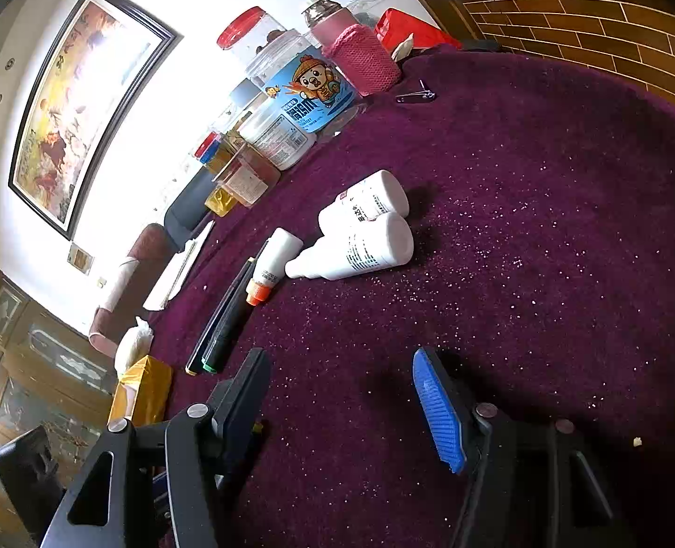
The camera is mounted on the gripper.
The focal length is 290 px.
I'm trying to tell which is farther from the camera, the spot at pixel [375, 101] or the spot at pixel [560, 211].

spot at pixel [375, 101]

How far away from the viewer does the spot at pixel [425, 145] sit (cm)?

21.6

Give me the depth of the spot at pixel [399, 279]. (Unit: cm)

15.9

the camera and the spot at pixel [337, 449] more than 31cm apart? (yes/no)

No.

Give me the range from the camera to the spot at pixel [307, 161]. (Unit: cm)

38.6

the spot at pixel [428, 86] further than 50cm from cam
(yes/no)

No.

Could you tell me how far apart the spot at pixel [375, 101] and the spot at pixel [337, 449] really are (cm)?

39.1

